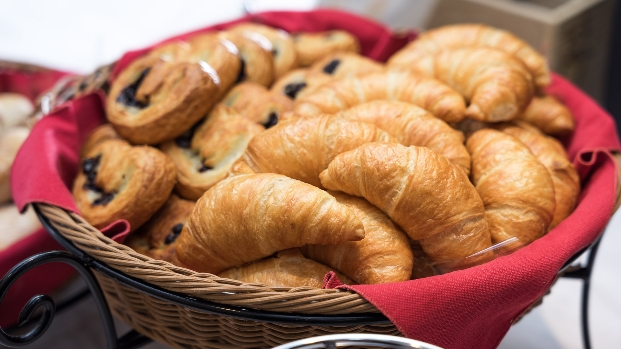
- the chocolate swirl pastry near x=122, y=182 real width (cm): 7.9
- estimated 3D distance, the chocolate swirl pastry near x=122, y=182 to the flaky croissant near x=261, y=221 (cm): 14.2
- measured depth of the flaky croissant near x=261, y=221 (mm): 357
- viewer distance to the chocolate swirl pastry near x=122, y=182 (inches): 17.3
